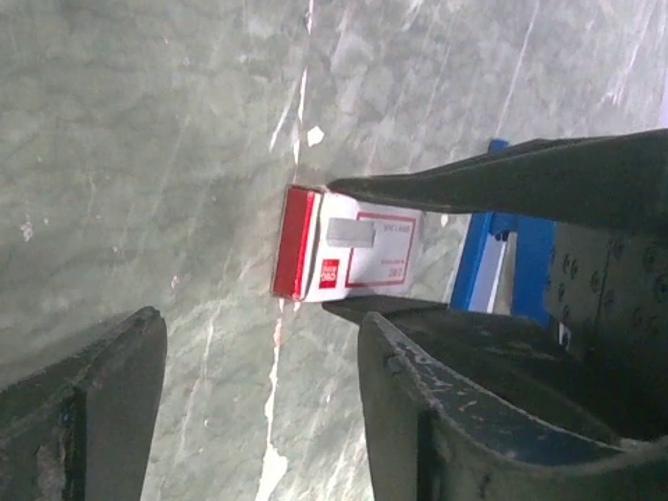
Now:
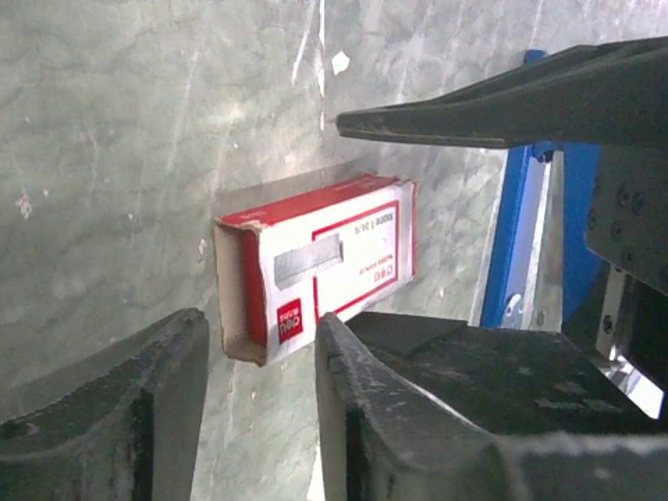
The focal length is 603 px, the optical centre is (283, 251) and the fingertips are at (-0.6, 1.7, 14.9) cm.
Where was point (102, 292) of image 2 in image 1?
[82, 312]
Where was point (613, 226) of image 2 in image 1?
[559, 287]
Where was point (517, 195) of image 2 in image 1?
[478, 245]
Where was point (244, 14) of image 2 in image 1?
[233, 89]
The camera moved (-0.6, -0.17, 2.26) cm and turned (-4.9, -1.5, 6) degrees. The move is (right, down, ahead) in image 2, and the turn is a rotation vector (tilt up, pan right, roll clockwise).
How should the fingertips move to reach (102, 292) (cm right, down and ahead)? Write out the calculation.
In image 1: (82, 312)
Lens distortion: small
Corrected for the turn = (82, 312) rotated by (4.9, 1.5, -6) degrees = (105, 280)
Parallax in y = 280 - 292 = -12 px
Pixels from centre = 280 - 251 = 29 px
Depth = (focal length * move down - pixels from centre * move ahead) / parallax = (603 * (-0.17) - 29 * 2.26) / (-12) = (-102.51 - 65.54) / (-12) = -168.05 / (-12) = 14.0 cm
Right of the camera = (x - centre x) * depth / focal length = (102 - 283) * 14.0 / 603 = -4.2 cm
Down from the camera = (y - centre y) * depth / focal length = (292 - 251) * 14.0 / 603 = 1.0 cm
Offset = (right, down, depth) - fingertips = (-4.2, 1.0, 14.0) - (-0.6, 1.7, 14.9) = (-3.6, -0.7, -0.9) cm
Would the fingertips close on that exact spot? maybe
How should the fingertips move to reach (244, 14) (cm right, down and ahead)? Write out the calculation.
In image 1: (233, 89)
Lens distortion: small
Corrected for the turn = (233, 89) rotated by (4.9, 1.5, -6) degrees = (228, 38)
Parallax in y = 38 - 14 = 24 px
Pixels from centre = 38 - 251 = -213 px
Depth = (focal length * move down - pixels from centre * move ahead) / parallax = (603 * (-0.17) - (-213) * 2.26) / 24 = (-102.51 - (-481.38)) / 24 = 378.87 / 24 = 15.8 cm
Right of the camera = (x - centre x) * depth / focal length = (244 - 283) * 15.8 / 603 = -1.0 cm
Down from the camera = (y - centre y) * depth / focal length = (14 - 251) * 15.8 / 603 = -6.2 cm
Offset = (right, down, depth) - fingertips = (-1.0, -6.2, 15.8) - (-0.6, 1.7, 14.9) = (-0.4, -7.9, 0.9) cm
Would the fingertips close on that exact spot? no
